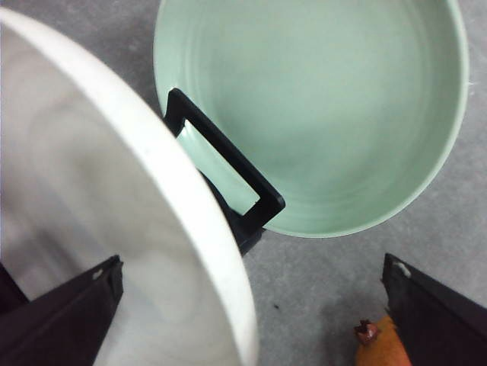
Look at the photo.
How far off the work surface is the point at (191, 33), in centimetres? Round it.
8 cm
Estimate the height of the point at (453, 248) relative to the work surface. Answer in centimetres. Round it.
0 cm
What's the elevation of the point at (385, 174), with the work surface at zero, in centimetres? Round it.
10 cm
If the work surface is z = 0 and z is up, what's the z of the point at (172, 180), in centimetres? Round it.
20 cm
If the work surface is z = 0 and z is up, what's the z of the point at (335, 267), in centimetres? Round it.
0 cm
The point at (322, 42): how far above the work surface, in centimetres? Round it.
12 cm
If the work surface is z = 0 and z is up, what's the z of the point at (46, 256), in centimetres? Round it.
3 cm
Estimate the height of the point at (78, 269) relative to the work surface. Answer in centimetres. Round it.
4 cm
